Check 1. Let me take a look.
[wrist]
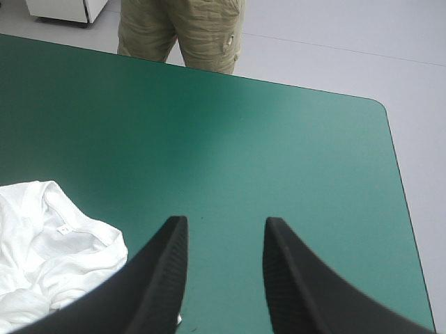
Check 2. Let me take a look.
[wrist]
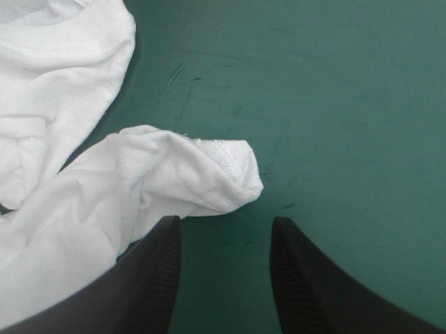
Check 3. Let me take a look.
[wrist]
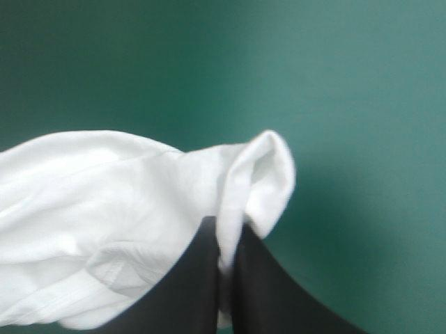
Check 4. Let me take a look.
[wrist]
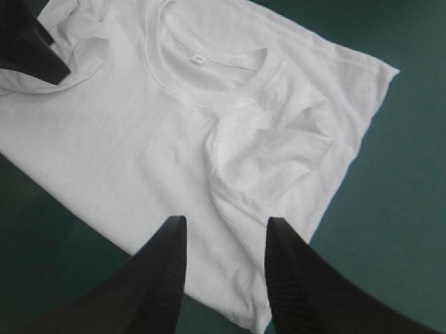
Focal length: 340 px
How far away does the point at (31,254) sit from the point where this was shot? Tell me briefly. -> The camera is 36.0 cm from the point at (31,254).
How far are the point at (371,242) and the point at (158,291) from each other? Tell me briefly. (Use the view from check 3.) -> About 15.9 cm apart.
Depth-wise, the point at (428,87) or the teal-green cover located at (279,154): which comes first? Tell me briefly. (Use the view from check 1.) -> Looks like the teal-green cover located at (279,154).
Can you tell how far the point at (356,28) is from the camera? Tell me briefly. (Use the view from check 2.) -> The point at (356,28) sits about 20.8 cm away.
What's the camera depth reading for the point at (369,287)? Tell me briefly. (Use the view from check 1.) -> The depth is 48.8 cm.
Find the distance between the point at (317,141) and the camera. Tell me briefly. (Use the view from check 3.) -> 20.7 cm, roughly.
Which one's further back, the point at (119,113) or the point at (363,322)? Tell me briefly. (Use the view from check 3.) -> The point at (119,113) is the farther one.
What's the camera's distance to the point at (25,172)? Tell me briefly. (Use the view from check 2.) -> That's 18.6 cm.
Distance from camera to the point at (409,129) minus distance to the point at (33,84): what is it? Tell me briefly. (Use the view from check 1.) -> Estimated 114.6 cm.
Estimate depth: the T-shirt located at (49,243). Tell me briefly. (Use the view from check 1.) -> Roughly 48.1 cm.
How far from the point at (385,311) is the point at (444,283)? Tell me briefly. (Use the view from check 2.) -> ~16.9 cm
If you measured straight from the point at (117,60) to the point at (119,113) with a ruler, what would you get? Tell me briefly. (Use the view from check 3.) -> roughly 3.9 cm
